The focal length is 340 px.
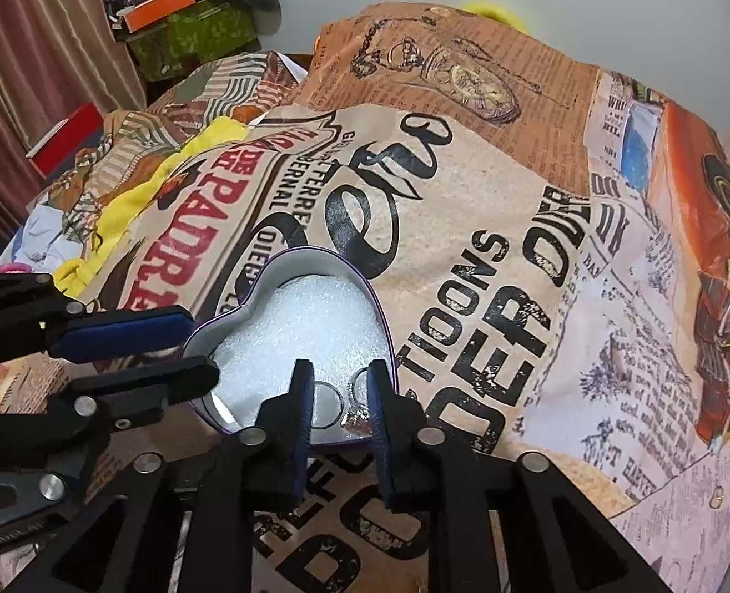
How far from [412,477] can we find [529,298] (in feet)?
0.462

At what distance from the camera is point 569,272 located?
0.634ft

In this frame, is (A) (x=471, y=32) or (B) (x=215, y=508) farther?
(A) (x=471, y=32)

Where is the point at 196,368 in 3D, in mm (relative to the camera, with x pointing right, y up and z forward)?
(-55, -24, 101)

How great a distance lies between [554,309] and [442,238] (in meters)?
0.081

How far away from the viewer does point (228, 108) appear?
0.675m

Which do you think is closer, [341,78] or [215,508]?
[215,508]

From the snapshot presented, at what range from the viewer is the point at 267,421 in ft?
0.280

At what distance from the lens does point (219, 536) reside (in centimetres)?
4.6

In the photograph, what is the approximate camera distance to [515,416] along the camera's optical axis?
0.156 meters

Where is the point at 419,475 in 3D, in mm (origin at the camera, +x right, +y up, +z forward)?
(13, -41, 71)

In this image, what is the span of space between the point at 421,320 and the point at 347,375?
5.6cm

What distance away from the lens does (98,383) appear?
7.8cm

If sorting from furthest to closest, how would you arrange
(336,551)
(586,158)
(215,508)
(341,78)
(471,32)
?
(471,32) > (341,78) > (586,158) > (336,551) > (215,508)

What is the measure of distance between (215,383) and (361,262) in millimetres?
114

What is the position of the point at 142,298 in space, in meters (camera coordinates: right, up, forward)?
(-0.132, -0.002, 0.174)

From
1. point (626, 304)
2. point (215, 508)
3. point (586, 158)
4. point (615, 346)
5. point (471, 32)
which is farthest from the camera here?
point (471, 32)

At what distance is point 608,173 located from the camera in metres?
0.276

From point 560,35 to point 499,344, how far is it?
1.178m

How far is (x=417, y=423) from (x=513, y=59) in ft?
1.752

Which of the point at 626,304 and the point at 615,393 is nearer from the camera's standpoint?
the point at 615,393

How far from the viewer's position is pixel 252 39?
1.204 m

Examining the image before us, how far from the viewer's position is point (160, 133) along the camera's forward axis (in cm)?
65.4
